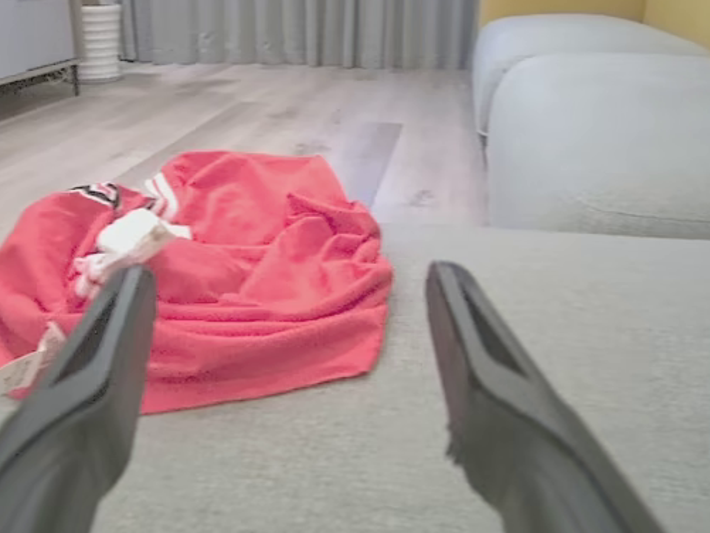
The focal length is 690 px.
camera-nearest of point x=189, y=386 and the garment located at x=216, y=279 - point x=189, y=386
depth order point x=204, y=40 vs point x=227, y=81 - farther - point x=204, y=40
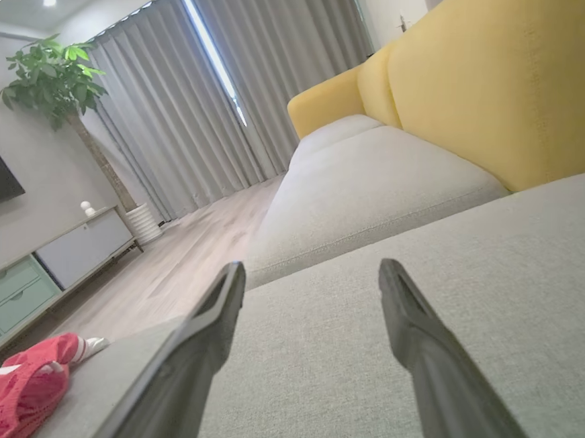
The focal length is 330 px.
camera-nearest of the TV cabinet located at x=11, y=284 and point x=307, y=167 - point x=307, y=167
depth order point x=549, y=302 vs point x=271, y=90 - farther - point x=271, y=90
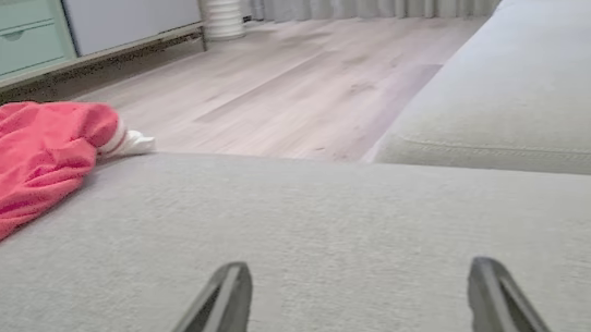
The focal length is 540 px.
camera-nearest of point x=158, y=119 and point x=427, y=185 - point x=427, y=185
depth order point x=208, y=73 vs point x=475, y=114 - farther - point x=208, y=73
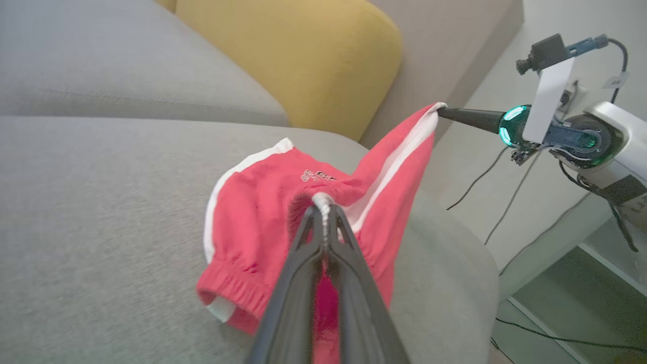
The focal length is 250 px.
camera-nearest of point x=110, y=338 and the yellow back cushion located at x=303, y=61 - point x=110, y=338
depth order point x=335, y=24 vs point x=80, y=188 - farther - point x=335, y=24
